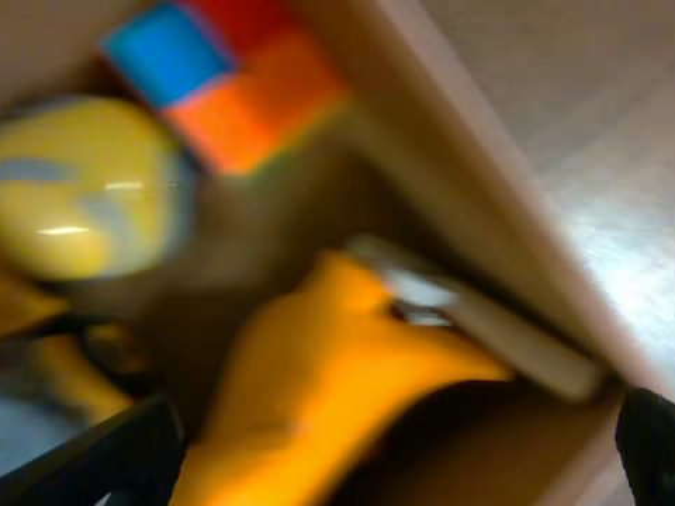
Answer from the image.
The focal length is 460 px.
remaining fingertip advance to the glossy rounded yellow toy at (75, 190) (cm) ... 5
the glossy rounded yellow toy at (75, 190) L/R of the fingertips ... left
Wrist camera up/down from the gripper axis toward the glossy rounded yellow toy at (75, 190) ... up
